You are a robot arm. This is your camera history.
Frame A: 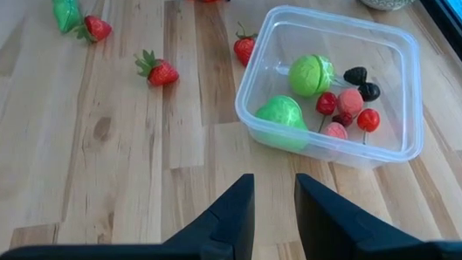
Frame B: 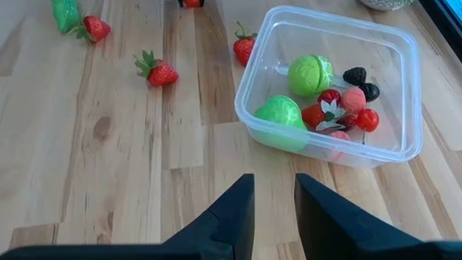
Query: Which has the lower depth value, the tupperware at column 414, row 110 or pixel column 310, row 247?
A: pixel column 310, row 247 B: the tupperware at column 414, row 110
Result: A
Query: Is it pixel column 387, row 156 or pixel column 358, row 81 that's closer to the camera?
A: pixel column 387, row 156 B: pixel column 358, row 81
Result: A
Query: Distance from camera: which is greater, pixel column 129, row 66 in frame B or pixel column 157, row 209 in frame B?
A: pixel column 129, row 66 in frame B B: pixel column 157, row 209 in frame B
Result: A
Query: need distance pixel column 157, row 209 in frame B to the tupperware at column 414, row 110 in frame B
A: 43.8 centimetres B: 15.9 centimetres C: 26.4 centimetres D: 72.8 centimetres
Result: C
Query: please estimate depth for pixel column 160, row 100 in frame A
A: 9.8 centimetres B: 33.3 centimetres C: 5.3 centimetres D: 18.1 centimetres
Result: B
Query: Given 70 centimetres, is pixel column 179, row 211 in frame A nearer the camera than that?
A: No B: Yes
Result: B
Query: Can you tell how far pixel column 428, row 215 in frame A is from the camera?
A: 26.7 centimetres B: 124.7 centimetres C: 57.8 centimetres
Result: A
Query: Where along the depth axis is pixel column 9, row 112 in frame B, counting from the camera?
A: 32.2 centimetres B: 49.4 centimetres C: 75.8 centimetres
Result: A
